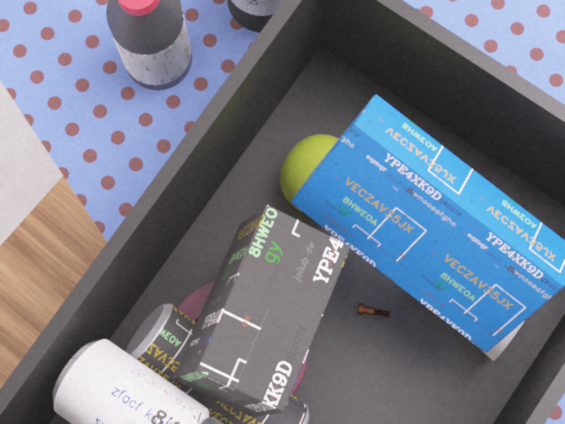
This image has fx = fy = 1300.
1. Estimate the distance from the camera to the bolt located at x=372, y=311.
A) 1006 mm
B) 2123 mm
C) 476 mm
D) 226 mm
A)
2. How far back from the lens is the point at x=198, y=370?
A) 3293 mm
B) 6532 mm
C) 837 mm
D) 1660 mm
C)
3. How far off is the point at x=146, y=279 from whoever took this picture?
A) 691 mm
B) 995 mm
B)
4. Who is nearer to the camera, the point at x=564, y=25 or the box located at x=433, y=225?
A) the box located at x=433, y=225
B) the point at x=564, y=25
A)
5. Is the point at x=291, y=10 more distant from the camera than 2000 mm?
A) Yes
B) No
B)
6. Could you estimate how far the point at x=212, y=155 is from the camera?
A) 1420 mm
B) 934 mm
C) 2160 mm
D) 614 mm
B)
